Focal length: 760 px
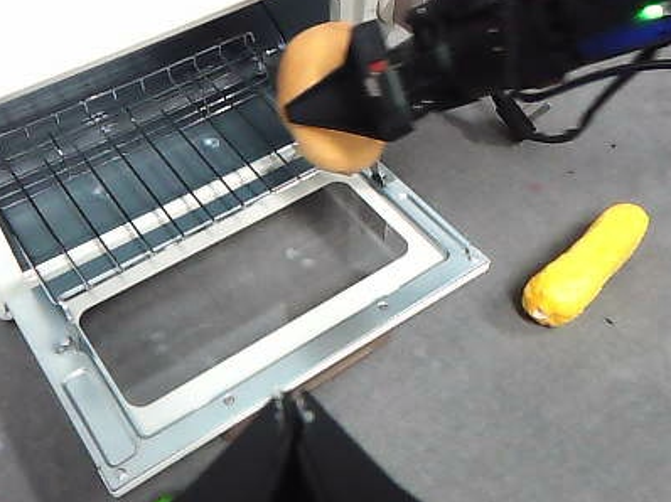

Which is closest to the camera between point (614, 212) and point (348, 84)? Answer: point (348, 84)
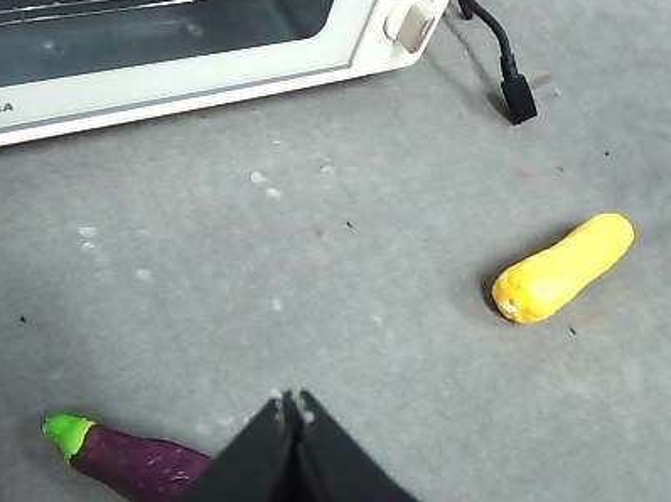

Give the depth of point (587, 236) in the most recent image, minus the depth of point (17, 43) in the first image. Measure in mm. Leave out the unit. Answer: 114
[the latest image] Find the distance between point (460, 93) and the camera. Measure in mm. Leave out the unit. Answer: 625
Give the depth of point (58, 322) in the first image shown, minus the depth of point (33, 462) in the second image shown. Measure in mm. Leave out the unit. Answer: 125
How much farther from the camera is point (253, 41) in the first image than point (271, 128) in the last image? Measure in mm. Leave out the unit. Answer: 106
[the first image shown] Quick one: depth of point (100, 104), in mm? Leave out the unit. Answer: 613
